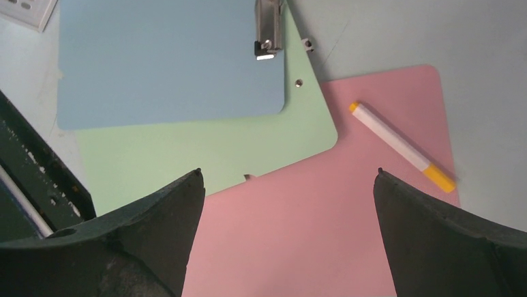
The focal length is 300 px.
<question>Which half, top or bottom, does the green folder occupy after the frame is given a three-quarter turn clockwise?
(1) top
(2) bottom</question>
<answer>2</answer>
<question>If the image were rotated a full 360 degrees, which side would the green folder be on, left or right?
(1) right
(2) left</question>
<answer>2</answer>
